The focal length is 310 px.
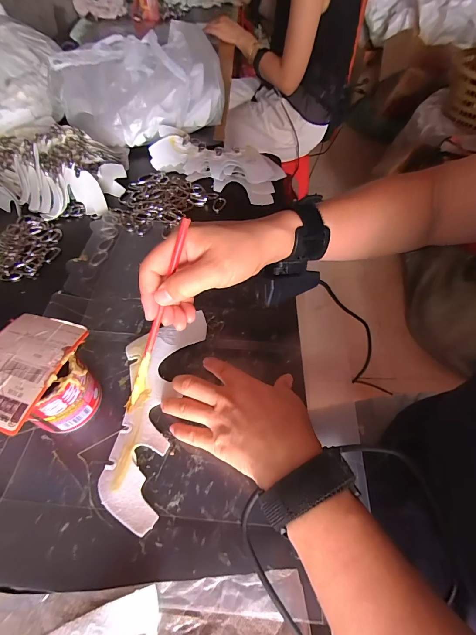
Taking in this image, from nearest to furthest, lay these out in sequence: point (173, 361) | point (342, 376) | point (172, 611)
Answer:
point (172, 611), point (173, 361), point (342, 376)

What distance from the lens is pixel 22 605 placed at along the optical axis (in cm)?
22.9

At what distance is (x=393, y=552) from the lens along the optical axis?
0.178m

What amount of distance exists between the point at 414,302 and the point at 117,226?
3.619 feet

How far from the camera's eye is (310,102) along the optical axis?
105.4cm

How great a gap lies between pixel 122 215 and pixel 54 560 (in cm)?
43.0

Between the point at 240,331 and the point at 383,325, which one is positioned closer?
the point at 240,331

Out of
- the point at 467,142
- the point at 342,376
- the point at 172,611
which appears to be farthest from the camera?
the point at 467,142

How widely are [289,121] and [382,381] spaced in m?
0.959

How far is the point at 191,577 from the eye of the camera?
23.7 centimetres

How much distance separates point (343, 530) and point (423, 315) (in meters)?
1.186

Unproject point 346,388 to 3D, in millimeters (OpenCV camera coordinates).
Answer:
(366, 240, 1054)

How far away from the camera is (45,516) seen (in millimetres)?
262

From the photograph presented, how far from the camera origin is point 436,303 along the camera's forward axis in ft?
3.802

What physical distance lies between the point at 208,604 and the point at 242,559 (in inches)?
1.41

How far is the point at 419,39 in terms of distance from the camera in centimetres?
200.2

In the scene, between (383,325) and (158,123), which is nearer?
(158,123)

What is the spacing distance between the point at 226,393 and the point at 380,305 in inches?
43.03

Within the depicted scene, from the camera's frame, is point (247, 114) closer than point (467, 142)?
Yes

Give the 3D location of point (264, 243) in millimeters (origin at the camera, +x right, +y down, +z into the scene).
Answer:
(21, -59, 250)

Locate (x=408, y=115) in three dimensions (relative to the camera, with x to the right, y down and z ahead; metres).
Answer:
(1.145, -1.359, 2.109)

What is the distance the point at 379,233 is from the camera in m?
0.298

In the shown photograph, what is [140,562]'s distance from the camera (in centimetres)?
24.1
